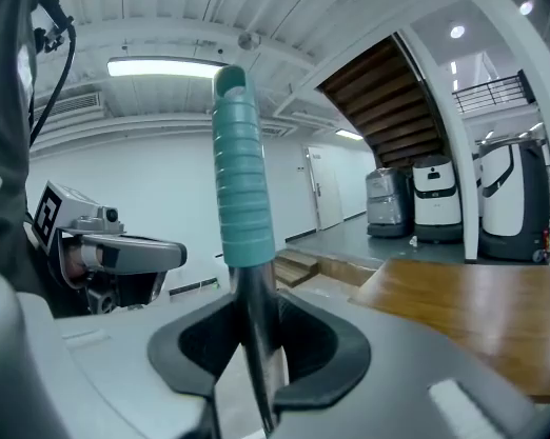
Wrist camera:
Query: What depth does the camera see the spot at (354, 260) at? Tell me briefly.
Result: The spot at (354, 260) is at a depth of 1816 millimeters.
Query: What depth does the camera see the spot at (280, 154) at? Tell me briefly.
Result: The spot at (280, 154) is at a depth of 3071 millimeters.
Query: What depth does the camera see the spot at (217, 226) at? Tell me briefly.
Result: The spot at (217, 226) is at a depth of 2413 millimeters.
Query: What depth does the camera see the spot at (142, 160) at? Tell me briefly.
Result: The spot at (142, 160) is at a depth of 1791 millimeters.
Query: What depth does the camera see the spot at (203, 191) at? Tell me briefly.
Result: The spot at (203, 191) is at a depth of 2301 millimeters.
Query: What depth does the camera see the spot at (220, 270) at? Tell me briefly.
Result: The spot at (220, 270) is at a depth of 1927 millimeters.
